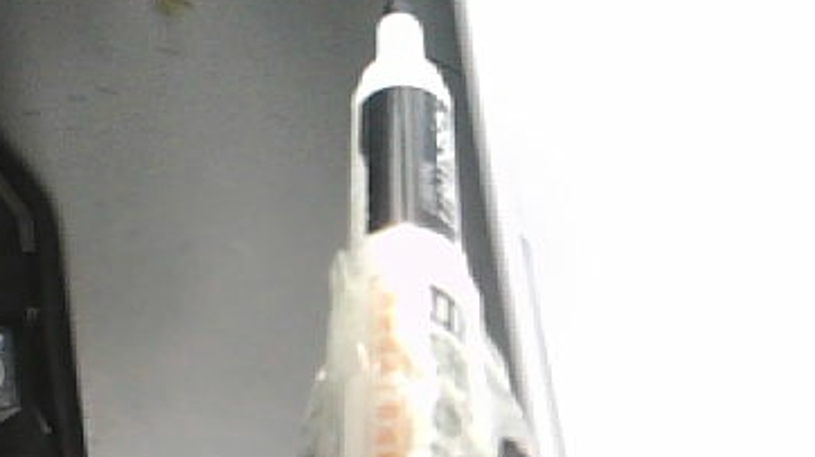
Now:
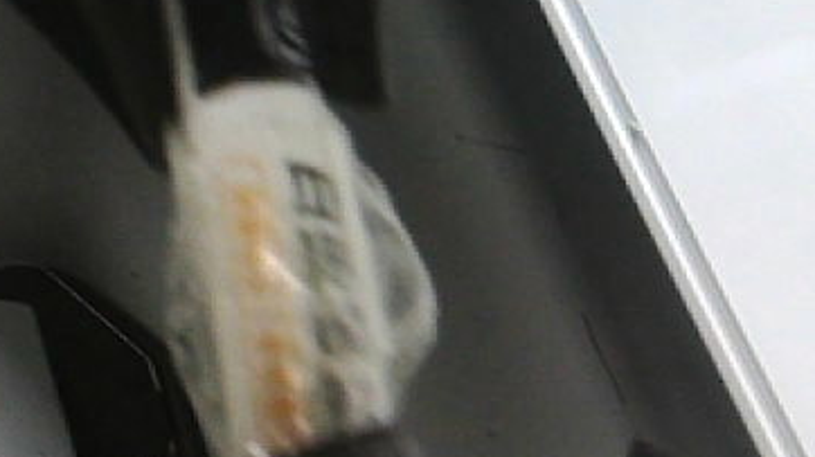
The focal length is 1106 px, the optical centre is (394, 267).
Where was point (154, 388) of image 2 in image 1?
[24, 245]
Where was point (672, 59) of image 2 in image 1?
[593, 197]
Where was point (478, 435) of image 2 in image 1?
hidden
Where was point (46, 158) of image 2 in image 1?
out of view
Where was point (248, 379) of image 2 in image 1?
moved
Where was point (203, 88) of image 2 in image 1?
moved
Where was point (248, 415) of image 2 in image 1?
moved
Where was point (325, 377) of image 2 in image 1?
moved
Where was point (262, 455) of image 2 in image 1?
moved
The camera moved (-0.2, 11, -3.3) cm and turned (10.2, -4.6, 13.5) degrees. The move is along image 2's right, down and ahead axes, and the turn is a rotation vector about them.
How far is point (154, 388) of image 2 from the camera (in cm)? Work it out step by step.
Same point in image 1: (24, 245)
Lens distortion: small
Corrected for the turn = (24, 245) rotated by (-10.2, 4.6, -13.5) degrees = (142, 517)
Shift in y = 517 - 388 = 129 px
Pixels from centre = 517 - 267 = 250 px
Depth = (focal length * move down - pixels from centre * move ahead) / shift = (1106 * 11 - 250 * (-3.3)) / 129 = (12166 - (-825)) / 129 = 12991 / 129 = 100.7 cm
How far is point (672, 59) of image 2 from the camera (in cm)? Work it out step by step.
Same point in image 1: (593, 197)
Lens distortion: small
Corrected for the turn = (593, 197) rotated by (-10.2, 4.6, -13.5) degrees = (687, 337)
Shift in y = 337 - 59 = 278 px
Pixels from centre = 337 - 267 = 70 px
Depth = (focal length * move down - pixels from centre * move ahead) / shift = (1106 * 11 - 70 * (-3.3)) / 278 = (12166 - (-231)) / 278 = 12397 / 278 = 44.6 cm
